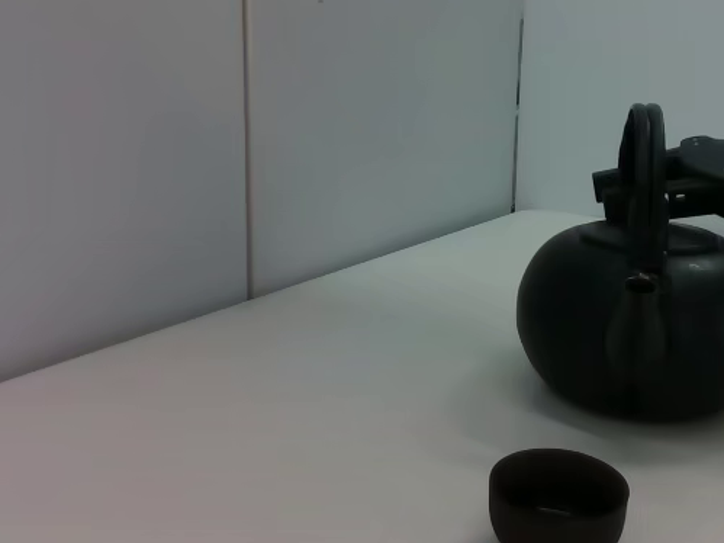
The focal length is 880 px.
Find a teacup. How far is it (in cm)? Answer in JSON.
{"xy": [559, 503], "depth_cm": 34.7}
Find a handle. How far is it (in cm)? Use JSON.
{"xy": [643, 154], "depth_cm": 42.3}
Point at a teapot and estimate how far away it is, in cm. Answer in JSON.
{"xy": [649, 321], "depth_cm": 38.9}
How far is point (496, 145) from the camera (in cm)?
90.5
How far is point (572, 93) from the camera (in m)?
0.910
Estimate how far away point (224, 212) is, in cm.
59.6
